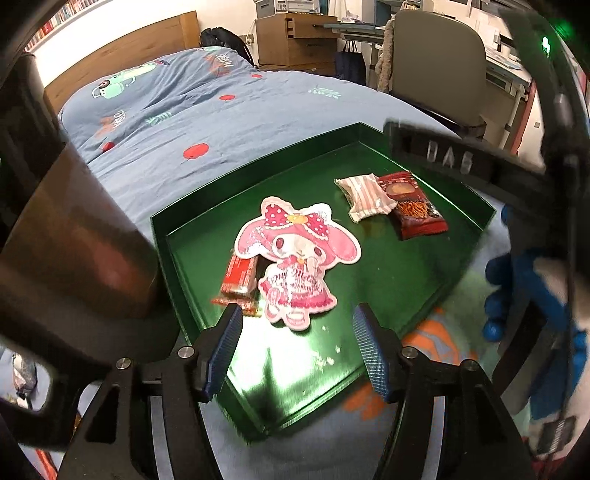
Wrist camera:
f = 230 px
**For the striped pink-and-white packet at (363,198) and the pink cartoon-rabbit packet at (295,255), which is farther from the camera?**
The farther one is the striped pink-and-white packet.

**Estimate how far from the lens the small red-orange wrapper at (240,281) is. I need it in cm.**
It's about 16.8 centimetres away.

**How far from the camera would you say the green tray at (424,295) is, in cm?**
About 16.4 centimetres from the camera.

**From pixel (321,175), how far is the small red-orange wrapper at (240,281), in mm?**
Best guess: 160 millimetres.

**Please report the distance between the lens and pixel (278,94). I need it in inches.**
It's about 18.2 inches away.

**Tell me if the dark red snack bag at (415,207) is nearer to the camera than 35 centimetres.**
yep

